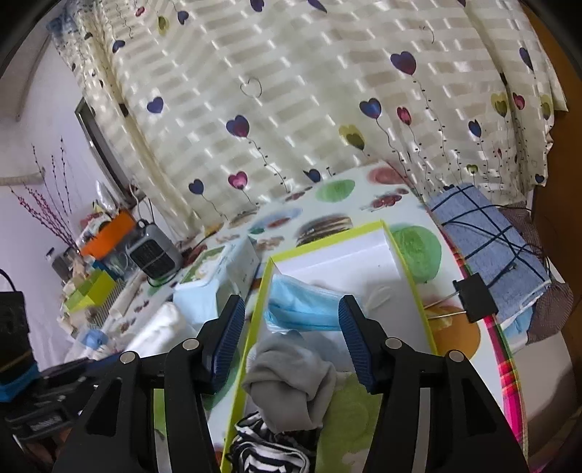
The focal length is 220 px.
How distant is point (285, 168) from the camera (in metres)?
0.56

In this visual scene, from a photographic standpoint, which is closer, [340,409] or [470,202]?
[340,409]

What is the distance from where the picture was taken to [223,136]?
1.719ft

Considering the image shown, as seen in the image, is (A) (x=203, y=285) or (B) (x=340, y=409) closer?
(B) (x=340, y=409)

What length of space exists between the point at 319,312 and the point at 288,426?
101 millimetres

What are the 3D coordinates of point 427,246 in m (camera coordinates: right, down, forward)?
(0.157, 0.003, 0.221)

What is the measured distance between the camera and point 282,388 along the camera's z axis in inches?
4.33

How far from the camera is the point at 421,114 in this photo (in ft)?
1.34

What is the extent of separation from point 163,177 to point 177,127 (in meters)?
0.16

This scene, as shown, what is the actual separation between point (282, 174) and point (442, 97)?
0.47 meters

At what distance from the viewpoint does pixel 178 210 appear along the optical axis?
2.072 ft

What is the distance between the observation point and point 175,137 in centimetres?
50.0

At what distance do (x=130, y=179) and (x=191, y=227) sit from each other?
0.41m

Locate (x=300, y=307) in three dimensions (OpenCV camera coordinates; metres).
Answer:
(0.009, 0.054, 0.185)

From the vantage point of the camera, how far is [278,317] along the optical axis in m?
0.18

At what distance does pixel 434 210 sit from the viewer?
0.47 metres

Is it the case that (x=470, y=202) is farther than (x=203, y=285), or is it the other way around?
(x=470, y=202)

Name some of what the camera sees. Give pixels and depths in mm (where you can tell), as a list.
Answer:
- grey sock (291, 371): 118 mm
- binder clip (473, 298): 145 mm
- blue checked cloth (487, 247)
- green cloth (349, 411): 102 mm
- striped sock (269, 448)
- blue face mask (302, 306): 186 mm
